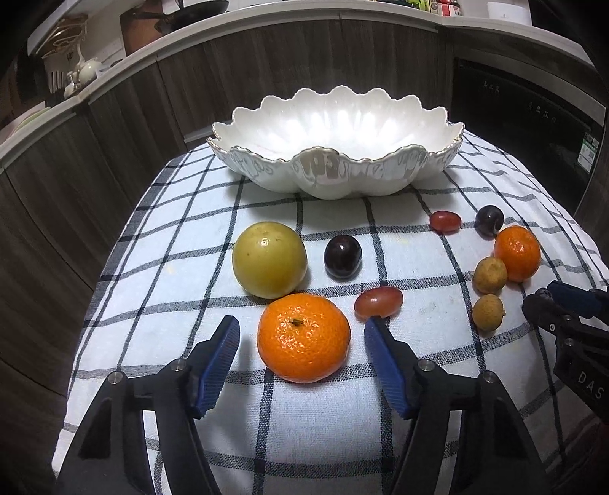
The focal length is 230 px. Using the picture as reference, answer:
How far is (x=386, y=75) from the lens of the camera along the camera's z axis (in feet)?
1.848

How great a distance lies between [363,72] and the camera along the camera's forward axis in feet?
1.836

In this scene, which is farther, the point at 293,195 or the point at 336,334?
the point at 293,195

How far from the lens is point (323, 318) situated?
102 mm

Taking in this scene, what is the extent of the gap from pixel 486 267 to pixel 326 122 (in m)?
0.306

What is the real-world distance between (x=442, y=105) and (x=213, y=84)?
2.685 feet

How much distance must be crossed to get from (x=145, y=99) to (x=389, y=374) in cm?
92.9

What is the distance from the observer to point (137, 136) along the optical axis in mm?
621

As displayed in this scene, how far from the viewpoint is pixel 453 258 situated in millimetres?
151

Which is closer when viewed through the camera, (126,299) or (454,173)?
(126,299)

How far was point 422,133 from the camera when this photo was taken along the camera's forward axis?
0.240 meters

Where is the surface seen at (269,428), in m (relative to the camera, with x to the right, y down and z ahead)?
(-0.016, 0.086, 0.095)

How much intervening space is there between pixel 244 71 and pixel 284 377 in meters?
0.788

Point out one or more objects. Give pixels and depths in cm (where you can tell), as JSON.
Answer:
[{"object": "cabinets", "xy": [113, 133]}, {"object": "scalloped bowl", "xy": [335, 167], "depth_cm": 14.2}, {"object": "white cloth", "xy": [182, 236], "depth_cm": 20.5}]

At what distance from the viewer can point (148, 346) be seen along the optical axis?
13.2cm

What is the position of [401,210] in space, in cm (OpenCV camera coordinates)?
(9.0, -4.3, 19.2)

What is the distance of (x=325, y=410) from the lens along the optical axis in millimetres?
100

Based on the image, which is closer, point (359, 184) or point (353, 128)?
point (359, 184)
